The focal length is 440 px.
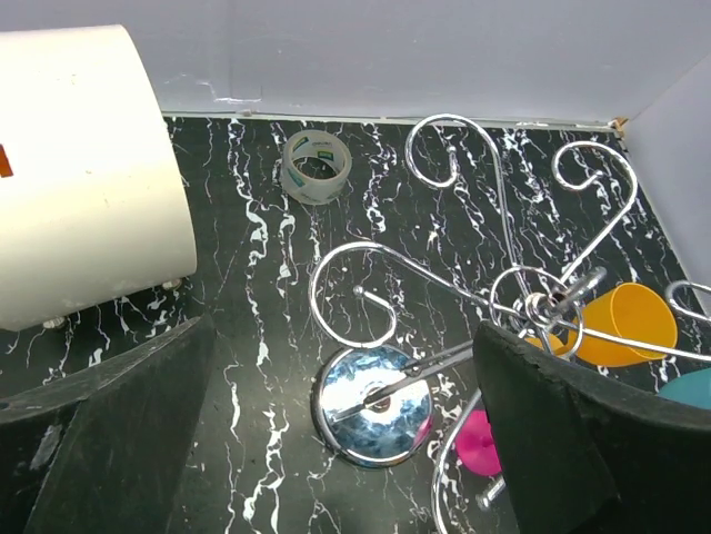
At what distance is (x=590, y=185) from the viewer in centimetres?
76.4

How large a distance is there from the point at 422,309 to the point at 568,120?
527 mm

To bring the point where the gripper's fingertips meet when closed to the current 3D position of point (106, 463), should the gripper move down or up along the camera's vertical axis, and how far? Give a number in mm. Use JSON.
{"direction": "down", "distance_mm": 19}

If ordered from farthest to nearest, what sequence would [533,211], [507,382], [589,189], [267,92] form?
[589,189] > [533,211] > [267,92] > [507,382]

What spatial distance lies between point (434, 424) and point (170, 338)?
1.528ft

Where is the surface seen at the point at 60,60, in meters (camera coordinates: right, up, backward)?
(-0.211, 0.154, -0.316)

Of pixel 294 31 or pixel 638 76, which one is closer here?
pixel 294 31

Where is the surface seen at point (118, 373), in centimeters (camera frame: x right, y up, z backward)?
(-4.9, -2.2, -9.2)

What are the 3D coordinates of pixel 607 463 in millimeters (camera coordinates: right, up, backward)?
(43, -32, -71)

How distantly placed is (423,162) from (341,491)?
1.590ft

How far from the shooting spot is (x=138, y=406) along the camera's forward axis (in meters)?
0.096

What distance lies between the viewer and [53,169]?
296 millimetres

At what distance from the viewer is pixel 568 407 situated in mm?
84

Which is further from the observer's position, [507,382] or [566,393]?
[507,382]

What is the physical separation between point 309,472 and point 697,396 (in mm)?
414

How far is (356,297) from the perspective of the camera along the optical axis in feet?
1.870

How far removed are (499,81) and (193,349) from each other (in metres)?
0.739

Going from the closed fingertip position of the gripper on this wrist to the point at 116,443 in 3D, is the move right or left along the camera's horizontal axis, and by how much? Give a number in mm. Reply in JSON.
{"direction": "left", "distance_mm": 45}

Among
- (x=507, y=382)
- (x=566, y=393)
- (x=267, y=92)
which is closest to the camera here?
(x=566, y=393)

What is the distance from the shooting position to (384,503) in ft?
1.552

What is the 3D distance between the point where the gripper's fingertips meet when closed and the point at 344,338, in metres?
0.392

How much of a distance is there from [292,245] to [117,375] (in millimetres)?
490

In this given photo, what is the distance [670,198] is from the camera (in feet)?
2.607

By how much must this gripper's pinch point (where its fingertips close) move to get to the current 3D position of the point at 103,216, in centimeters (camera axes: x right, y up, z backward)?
(-18.0, 5.9, -17.2)

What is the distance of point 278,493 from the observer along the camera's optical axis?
1.485ft

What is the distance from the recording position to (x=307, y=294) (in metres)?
0.553

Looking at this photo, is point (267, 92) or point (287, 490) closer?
point (287, 490)
